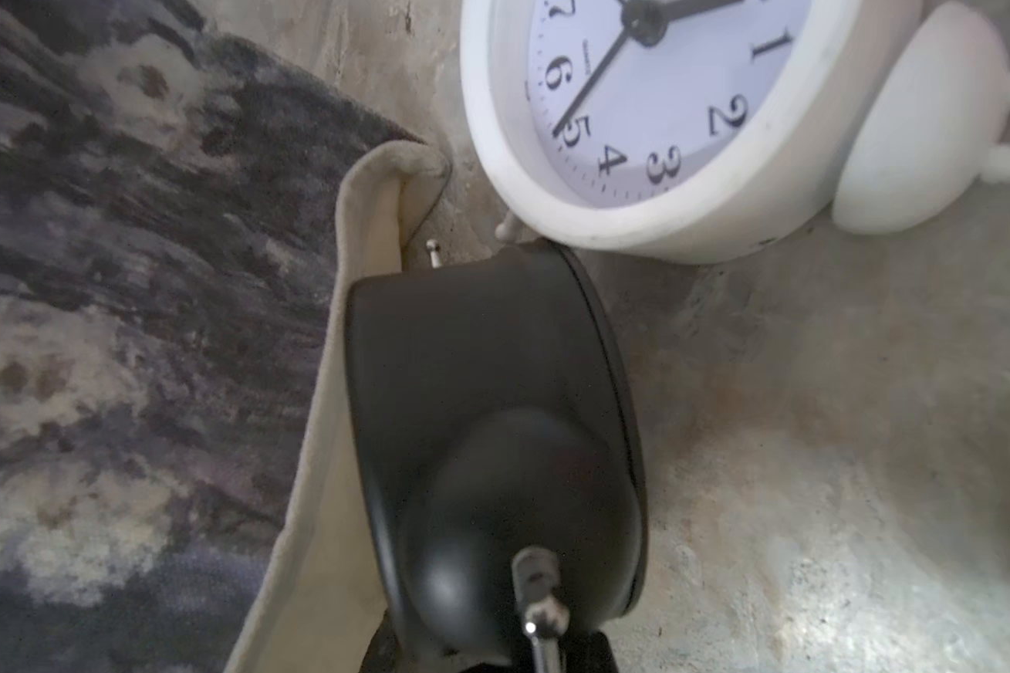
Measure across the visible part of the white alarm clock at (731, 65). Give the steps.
Real size ≈ 9.1 cm
Edges: (461, 65), (890, 65)
Size in the image = 890 − 461 = 429 px
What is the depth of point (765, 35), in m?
0.090
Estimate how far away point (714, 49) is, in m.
0.097
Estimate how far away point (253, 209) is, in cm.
16.6
